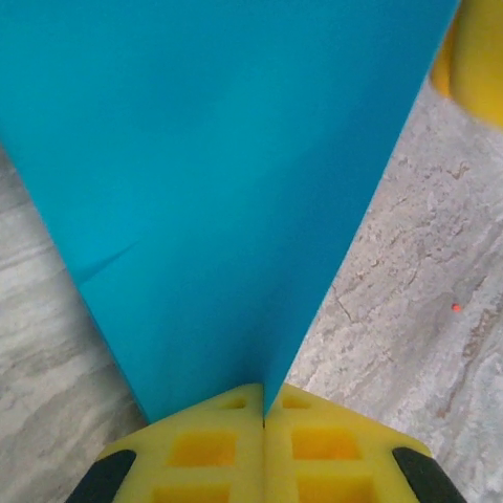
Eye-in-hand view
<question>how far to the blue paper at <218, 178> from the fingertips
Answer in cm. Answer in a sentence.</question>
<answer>The blue paper at <218, 178> is 5.2 centimeters away.</answer>
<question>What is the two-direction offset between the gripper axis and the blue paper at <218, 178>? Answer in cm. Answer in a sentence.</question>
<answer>It's 0.8 centimeters left and 5.1 centimeters up in the gripper's frame.</answer>
